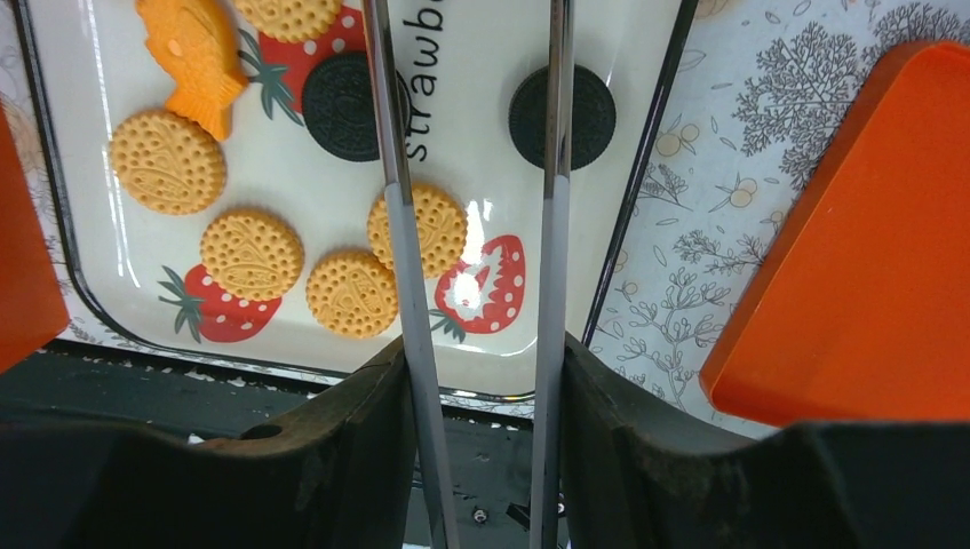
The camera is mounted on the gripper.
<question>Shifting the gripper to the camera's left: is that moving closer to the golden round cookie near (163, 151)?</question>
<answer>yes</answer>
<question>If the orange box near (843, 345) were pushed a little toward the left edge of the frame, would it get farther from the centre?</question>
<answer>no</answer>
<question>Which of left or right would make the claim 'the golden round cookie isn't on the gripper's ___' a lie, judging by the camera view?</question>
<answer>left</answer>
